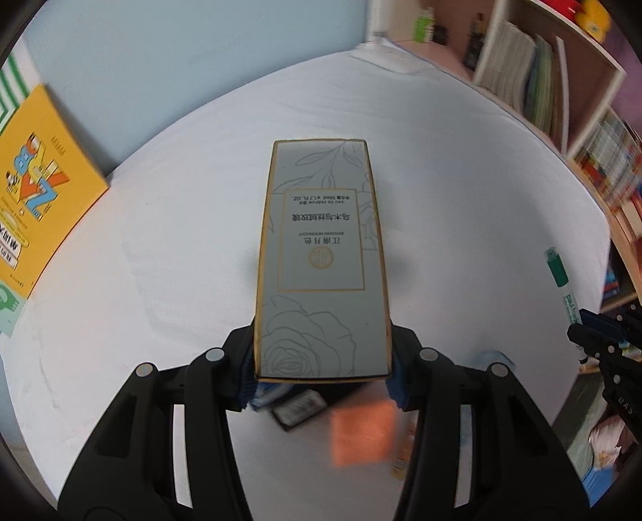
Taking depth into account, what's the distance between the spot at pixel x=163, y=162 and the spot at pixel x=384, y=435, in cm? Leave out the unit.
43.0

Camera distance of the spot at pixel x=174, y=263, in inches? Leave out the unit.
9.1

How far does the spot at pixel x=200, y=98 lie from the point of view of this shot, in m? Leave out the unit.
0.360

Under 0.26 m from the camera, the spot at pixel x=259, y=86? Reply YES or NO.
NO

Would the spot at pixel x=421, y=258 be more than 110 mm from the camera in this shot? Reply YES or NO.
YES

